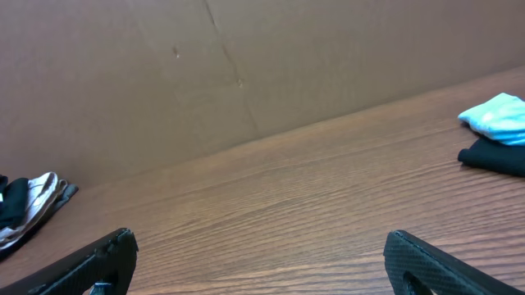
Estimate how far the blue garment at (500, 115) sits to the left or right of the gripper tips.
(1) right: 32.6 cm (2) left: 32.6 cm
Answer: (1)
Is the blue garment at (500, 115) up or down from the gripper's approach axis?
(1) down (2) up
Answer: (1)
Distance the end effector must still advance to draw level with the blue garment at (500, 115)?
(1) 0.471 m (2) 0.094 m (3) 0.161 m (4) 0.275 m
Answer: (4)
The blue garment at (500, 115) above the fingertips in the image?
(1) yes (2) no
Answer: (1)
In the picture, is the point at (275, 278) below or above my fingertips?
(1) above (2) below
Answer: (2)
